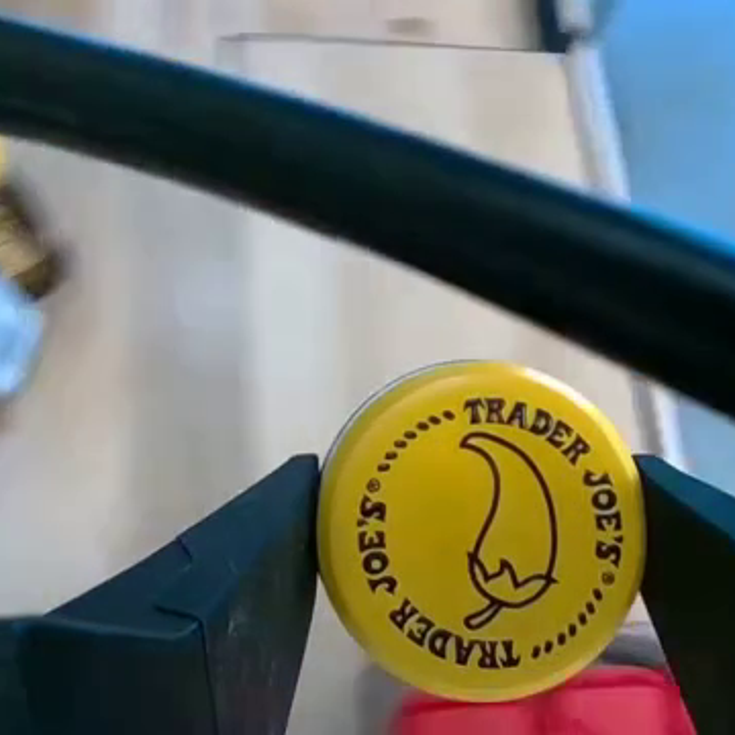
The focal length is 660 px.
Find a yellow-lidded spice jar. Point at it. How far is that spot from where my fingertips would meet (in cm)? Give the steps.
Where the fingertips would meet: at (478, 484), depth ≈ 10.9 cm
Yellow-lidded spice jar: at (478, 533), depth ≈ 8.6 cm
Ahead = object depth − fingertip depth = 8.6 − 10.9 = -2.3 cm
Right of the fingertips ≈ -0.2 cm
Down from the fingertips ≈ 0.3 cm
Distance = √(ahead² + right² + down²) = √((-2.3)² + (-0.2)² + 0.3²) = 2.3 cm
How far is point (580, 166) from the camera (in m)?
0.372
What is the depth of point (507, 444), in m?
0.088
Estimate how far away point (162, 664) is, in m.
0.051
